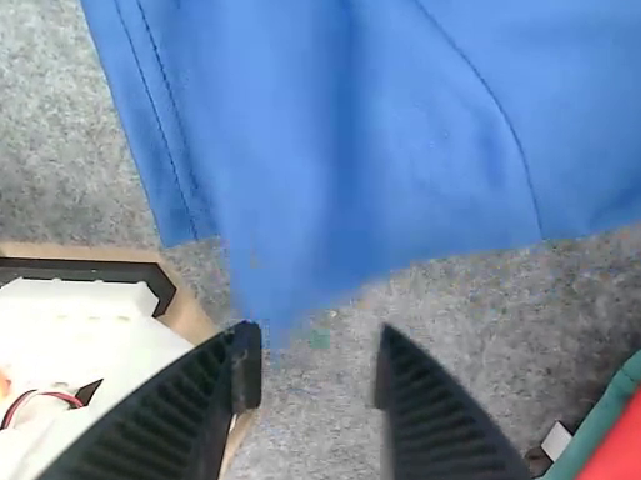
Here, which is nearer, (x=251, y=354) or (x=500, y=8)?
(x=251, y=354)

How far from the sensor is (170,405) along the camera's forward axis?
10.1 centimetres

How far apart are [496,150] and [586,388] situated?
11.0cm

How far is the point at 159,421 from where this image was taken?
96 millimetres

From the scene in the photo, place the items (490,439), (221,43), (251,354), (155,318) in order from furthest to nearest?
(155,318), (221,43), (251,354), (490,439)

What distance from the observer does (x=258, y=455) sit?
0.802ft

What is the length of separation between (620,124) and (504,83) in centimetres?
3.8

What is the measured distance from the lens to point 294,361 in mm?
220

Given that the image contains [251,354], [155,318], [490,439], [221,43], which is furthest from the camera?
[155,318]

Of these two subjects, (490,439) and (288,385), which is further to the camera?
(288,385)

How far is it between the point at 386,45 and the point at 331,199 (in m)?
0.048

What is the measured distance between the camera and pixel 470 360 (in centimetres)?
22.0

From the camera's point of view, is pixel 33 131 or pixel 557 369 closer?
pixel 33 131

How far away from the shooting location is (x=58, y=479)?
0.263 ft

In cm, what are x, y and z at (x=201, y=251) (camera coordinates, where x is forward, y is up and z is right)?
(19.7, -0.4, -4.2)

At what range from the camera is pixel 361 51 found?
0.163 metres

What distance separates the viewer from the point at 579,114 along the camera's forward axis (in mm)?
172

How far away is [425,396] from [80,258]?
141 millimetres

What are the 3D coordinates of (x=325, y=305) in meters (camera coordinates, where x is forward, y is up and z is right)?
(0.207, -0.024, 0.002)

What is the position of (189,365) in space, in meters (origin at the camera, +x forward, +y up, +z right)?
(0.113, -0.025, -0.026)

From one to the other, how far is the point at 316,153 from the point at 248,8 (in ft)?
0.148

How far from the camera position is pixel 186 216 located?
0.188 meters

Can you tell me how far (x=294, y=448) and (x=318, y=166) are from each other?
131mm
